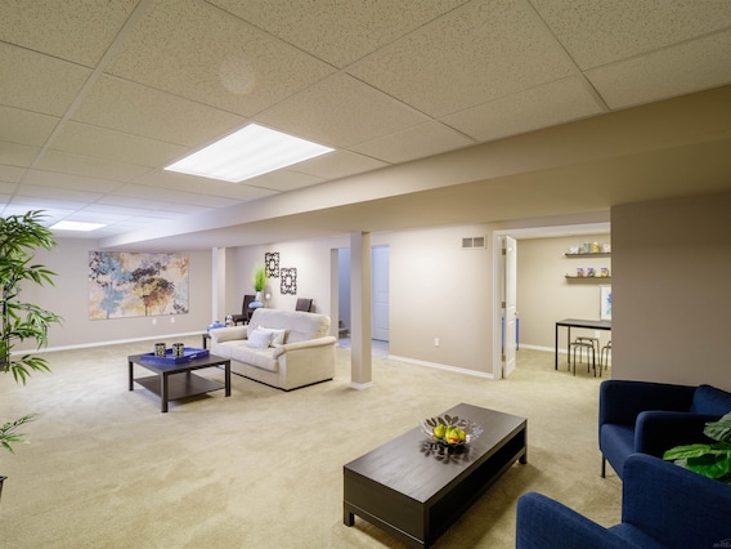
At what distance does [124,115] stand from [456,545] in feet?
9.42

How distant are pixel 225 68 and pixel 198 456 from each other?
9.56 feet

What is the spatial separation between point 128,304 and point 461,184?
8496 mm

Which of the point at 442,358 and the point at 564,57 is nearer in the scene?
the point at 564,57

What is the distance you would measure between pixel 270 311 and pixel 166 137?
439cm

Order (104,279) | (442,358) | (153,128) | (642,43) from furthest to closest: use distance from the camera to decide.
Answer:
(104,279)
(442,358)
(153,128)
(642,43)

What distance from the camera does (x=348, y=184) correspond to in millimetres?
3219

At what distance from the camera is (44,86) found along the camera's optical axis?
1631 millimetres

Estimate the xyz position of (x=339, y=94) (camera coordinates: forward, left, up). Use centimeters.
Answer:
(177, 12, 81)

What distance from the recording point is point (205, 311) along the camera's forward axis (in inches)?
387

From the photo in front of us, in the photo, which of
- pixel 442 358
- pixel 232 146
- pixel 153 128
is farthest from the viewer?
pixel 442 358

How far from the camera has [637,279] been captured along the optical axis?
336 cm

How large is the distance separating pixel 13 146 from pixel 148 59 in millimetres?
1664

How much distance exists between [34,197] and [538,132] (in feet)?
15.5

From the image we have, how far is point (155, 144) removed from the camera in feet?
7.87

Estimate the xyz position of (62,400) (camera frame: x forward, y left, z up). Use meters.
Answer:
(4.54, 3.64, -1.50)

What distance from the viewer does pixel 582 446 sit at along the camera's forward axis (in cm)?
343

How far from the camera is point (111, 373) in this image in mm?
5804

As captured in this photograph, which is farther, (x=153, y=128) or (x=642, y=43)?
(x=153, y=128)

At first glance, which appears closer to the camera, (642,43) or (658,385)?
(642,43)

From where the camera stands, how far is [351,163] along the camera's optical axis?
2.82m

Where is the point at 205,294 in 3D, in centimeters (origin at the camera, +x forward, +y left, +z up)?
(985, 411, -51)

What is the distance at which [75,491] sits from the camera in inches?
103
